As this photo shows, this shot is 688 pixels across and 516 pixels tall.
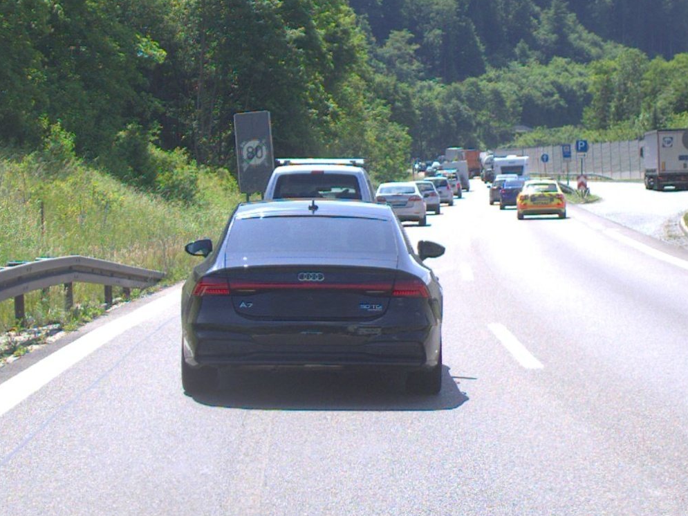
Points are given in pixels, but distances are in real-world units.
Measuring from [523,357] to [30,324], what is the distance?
21.9ft

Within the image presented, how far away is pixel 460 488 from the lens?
12.1 meters

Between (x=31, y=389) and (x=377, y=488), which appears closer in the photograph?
(x=377, y=488)

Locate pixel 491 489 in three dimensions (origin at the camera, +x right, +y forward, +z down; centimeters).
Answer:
(74, 1185, 114)

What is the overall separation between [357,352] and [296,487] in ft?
13.4

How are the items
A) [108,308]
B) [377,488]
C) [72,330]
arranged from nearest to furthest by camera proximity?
1. [377,488]
2. [72,330]
3. [108,308]

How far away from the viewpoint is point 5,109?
217ft

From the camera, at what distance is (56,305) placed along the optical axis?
26.1 m

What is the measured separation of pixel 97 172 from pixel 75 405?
159 ft

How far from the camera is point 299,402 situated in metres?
16.7

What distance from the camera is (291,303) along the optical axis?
15.8 meters

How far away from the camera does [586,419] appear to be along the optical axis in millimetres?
15708

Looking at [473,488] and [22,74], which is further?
[22,74]

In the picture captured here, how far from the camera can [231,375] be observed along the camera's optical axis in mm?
16642

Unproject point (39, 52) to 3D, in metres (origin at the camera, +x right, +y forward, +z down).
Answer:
(-8.38, 64.80, -5.62)

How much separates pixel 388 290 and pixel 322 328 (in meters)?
0.52

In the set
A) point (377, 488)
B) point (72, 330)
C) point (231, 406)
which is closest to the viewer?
point (377, 488)

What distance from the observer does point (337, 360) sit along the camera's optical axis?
1593cm

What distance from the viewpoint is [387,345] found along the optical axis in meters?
16.0

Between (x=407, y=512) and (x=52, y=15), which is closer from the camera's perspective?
(x=407, y=512)

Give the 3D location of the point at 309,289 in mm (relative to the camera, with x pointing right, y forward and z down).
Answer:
(-233, 16018, 212)

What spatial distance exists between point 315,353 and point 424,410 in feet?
2.89

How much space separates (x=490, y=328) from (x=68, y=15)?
41018mm
